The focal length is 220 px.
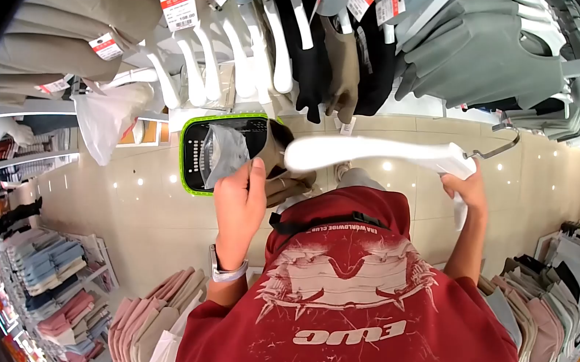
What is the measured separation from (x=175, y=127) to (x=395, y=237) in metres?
1.548

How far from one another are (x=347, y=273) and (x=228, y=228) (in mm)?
164

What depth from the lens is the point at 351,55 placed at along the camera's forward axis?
0.500 meters

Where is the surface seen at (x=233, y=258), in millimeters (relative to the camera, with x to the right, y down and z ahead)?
(-81, 108, 294)

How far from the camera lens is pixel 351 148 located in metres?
0.297

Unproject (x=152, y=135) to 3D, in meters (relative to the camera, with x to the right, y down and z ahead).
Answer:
(-0.980, -0.334, 1.352)

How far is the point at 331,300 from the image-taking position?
22.7 centimetres

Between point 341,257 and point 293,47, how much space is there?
22.57 inches

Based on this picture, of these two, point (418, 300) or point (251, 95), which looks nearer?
point (418, 300)

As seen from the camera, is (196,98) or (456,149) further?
(196,98)

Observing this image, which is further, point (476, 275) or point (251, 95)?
point (251, 95)

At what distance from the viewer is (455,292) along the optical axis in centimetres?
19.9

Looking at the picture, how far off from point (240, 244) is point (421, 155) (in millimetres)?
272

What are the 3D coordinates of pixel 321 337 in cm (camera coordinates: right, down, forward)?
(2.9, 15.9, 18.5)

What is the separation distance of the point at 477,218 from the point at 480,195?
0.046 metres

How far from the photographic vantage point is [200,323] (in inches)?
11.33

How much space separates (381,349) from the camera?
15.3 cm

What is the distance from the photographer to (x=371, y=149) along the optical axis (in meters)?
0.291

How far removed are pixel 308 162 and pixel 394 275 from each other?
19.5 cm

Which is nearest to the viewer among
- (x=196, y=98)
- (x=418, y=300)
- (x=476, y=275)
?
(x=418, y=300)

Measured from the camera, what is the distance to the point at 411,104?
3.785 feet

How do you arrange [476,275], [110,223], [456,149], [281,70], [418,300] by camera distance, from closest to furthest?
1. [418,300]
2. [456,149]
3. [476,275]
4. [281,70]
5. [110,223]

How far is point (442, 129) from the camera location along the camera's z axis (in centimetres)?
132.3
